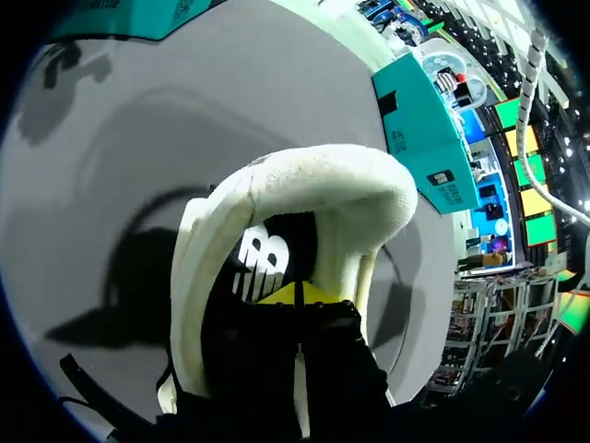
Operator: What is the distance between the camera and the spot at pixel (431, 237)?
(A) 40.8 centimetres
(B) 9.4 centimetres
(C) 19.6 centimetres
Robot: (A) 40.8 centimetres
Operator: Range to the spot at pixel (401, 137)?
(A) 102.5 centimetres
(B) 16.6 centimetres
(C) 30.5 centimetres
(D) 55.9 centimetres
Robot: (C) 30.5 centimetres
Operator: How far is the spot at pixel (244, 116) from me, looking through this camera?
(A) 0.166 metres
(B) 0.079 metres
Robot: (A) 0.166 metres
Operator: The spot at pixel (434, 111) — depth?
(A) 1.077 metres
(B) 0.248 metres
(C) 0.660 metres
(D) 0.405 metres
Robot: (B) 0.248 metres
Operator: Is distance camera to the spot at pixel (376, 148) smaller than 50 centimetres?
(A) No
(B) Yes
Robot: (B) Yes
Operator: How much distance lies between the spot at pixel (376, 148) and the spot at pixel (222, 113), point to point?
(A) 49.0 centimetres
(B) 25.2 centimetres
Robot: (B) 25.2 centimetres
